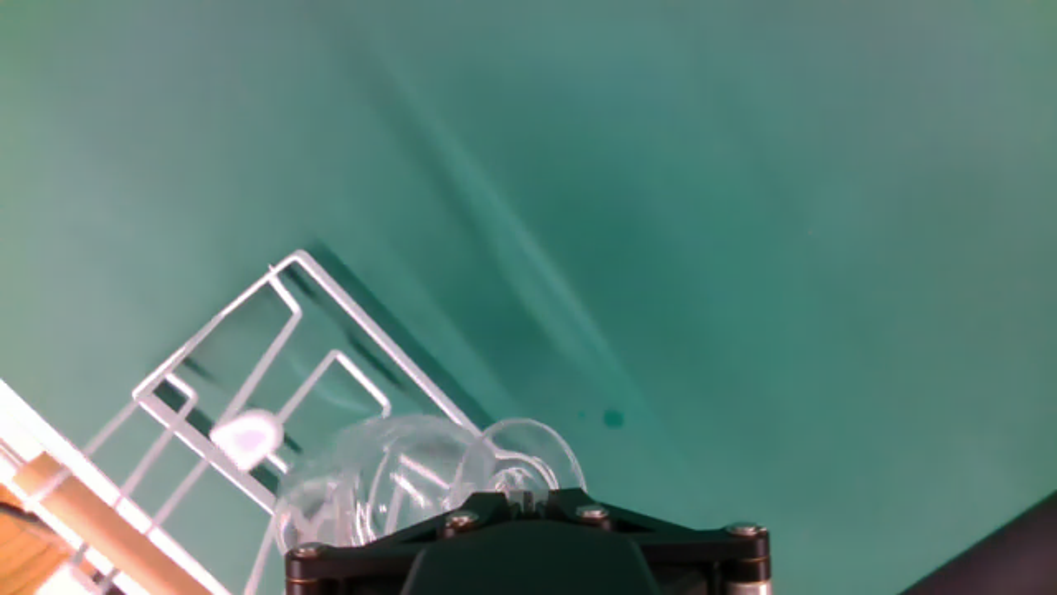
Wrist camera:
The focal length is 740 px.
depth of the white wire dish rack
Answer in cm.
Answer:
45.2 cm
